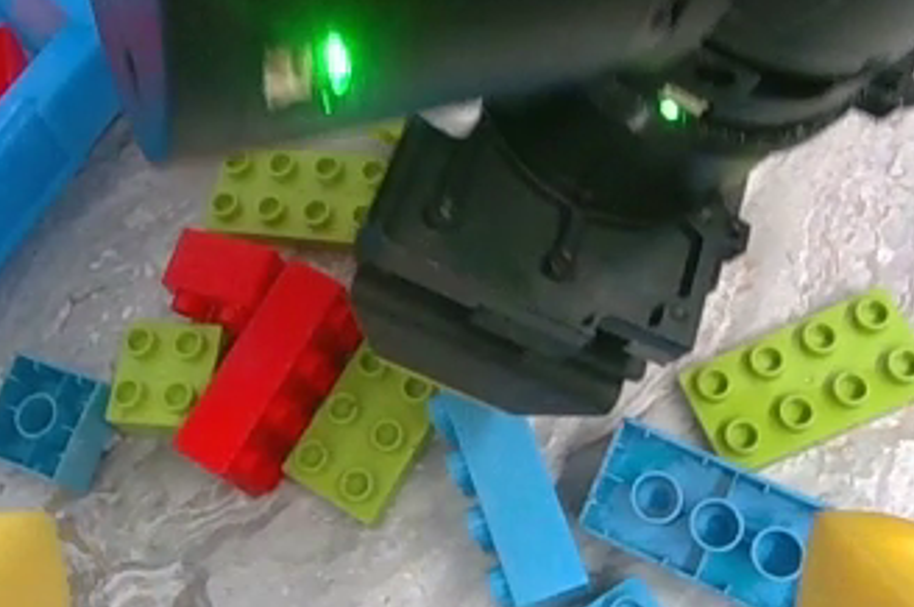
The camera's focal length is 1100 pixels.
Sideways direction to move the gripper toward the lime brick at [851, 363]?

right

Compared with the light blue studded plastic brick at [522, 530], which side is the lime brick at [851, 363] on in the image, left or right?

right

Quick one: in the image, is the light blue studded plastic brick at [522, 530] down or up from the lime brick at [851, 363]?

down

